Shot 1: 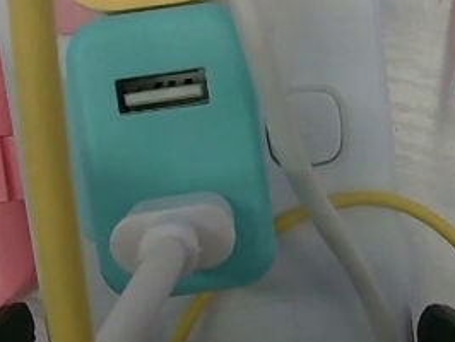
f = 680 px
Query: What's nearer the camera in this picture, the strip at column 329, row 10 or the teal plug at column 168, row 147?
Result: The teal plug.
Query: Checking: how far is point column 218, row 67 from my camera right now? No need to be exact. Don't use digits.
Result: Nine centimetres.
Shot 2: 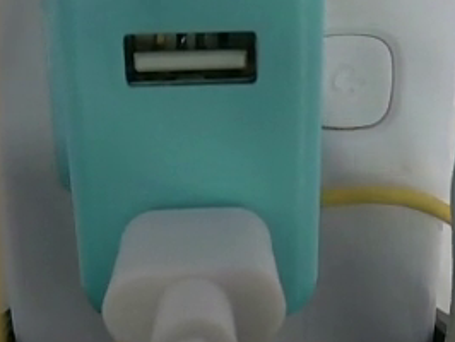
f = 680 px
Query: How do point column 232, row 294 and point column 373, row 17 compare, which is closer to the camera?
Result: Point column 232, row 294.
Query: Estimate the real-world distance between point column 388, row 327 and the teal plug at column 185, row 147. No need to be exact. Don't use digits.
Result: Five centimetres.
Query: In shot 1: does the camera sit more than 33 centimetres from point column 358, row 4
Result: No.
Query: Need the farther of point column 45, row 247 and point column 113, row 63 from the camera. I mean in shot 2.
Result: Point column 45, row 247.
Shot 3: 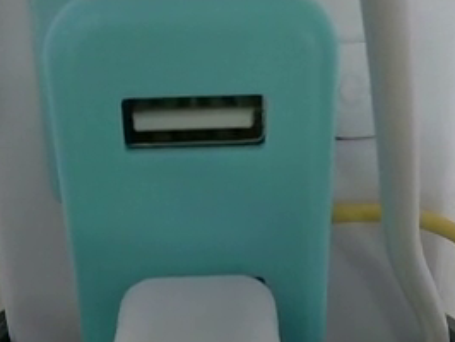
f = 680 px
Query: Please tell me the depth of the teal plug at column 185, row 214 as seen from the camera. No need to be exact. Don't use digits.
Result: Nine centimetres.
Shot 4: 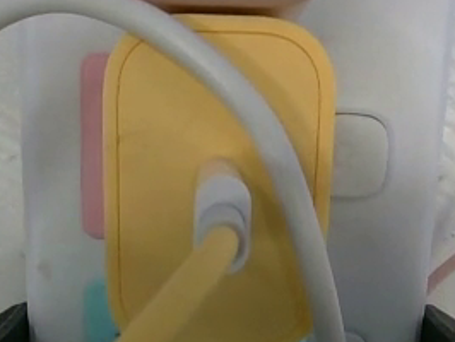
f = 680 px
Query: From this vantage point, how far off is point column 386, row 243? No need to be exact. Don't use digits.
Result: Thirteen centimetres.
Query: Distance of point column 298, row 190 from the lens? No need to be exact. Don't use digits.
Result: Ten centimetres.
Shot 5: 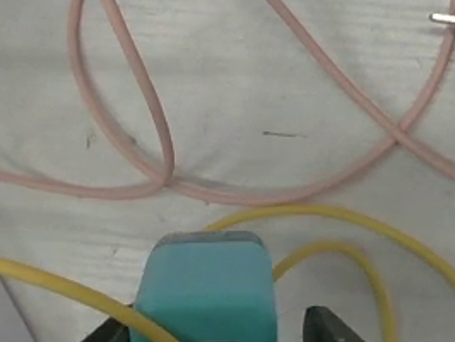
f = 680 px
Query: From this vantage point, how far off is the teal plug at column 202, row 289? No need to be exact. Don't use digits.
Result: Twelve centimetres.
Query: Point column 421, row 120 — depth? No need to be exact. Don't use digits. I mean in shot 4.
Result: Thirteen centimetres.
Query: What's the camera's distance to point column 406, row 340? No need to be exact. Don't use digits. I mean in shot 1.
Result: Fourteen centimetres.
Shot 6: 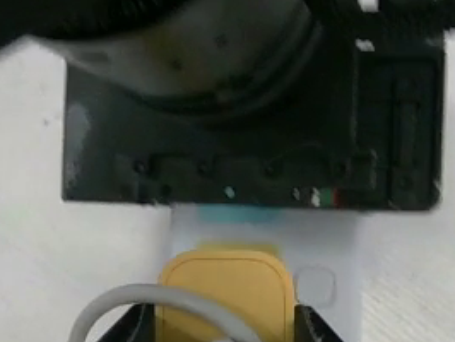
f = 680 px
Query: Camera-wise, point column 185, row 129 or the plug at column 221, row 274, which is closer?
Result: The plug at column 221, row 274.
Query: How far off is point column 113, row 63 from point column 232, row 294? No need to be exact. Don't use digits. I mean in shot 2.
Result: Four centimetres.
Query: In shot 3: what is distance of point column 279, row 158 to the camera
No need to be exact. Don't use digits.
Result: Nine centimetres.
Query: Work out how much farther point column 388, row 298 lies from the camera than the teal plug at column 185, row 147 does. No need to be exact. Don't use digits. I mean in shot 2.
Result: Two centimetres.
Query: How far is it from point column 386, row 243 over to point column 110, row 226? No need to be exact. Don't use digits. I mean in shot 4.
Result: Five centimetres.
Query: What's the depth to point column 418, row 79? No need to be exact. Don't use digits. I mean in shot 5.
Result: Nineteen centimetres.
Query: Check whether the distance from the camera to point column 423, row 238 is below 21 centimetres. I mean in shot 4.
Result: Yes.
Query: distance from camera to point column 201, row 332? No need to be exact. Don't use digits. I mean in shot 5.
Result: Twelve centimetres.
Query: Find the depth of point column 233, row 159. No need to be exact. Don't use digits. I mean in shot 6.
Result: Twenty centimetres.
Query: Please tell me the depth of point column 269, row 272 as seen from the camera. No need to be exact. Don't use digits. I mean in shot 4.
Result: Eleven centimetres.
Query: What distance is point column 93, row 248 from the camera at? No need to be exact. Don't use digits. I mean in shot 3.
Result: Ten centimetres.
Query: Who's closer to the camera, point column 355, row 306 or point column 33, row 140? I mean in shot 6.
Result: Point column 355, row 306.
